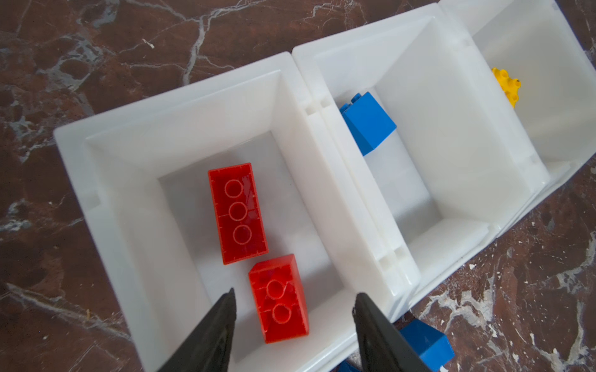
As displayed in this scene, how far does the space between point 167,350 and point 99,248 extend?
0.163 feet

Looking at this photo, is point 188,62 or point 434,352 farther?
point 188,62

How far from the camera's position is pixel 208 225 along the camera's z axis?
17.2 cm

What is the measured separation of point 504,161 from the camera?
0.15m

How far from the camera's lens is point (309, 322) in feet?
0.53

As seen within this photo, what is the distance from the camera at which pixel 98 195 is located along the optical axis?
0.09 m

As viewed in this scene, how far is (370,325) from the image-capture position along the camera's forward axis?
0.08 m

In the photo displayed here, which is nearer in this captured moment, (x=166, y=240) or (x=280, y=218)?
(x=166, y=240)

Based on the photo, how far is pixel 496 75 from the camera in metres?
0.21

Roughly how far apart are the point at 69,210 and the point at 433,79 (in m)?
0.29

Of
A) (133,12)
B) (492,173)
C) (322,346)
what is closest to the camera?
(322,346)

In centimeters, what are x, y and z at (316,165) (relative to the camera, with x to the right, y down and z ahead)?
(1.1, -1.2, 12.9)

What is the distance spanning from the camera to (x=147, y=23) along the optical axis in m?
0.19

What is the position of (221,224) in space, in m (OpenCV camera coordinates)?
(-0.055, 0.026, 0.153)

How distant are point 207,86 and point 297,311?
0.469 feet

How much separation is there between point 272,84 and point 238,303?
0.15m

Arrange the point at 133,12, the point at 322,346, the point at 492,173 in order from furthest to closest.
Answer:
the point at 133,12, the point at 492,173, the point at 322,346

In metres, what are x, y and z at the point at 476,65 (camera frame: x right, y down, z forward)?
(0.126, -0.080, 0.152)

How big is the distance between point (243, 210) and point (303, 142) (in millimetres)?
66

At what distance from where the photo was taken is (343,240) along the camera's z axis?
0.14 meters

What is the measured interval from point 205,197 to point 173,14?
0.539ft

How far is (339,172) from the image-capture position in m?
0.12
